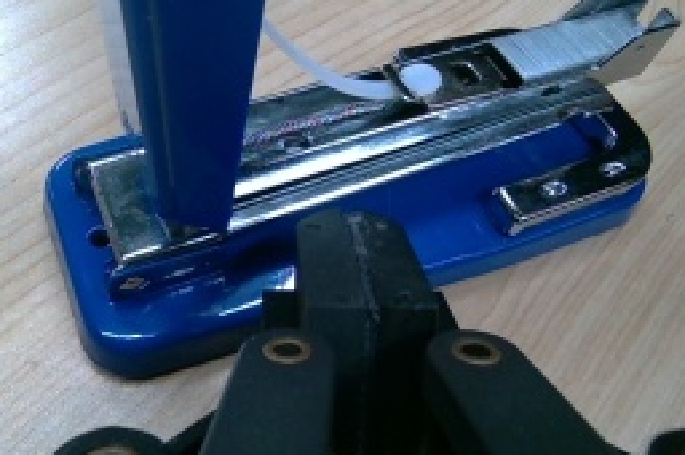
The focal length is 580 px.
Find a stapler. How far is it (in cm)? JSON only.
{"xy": [496, 156], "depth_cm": 12.0}
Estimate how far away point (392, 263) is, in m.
0.071
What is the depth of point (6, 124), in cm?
13.5
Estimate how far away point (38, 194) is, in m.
0.126
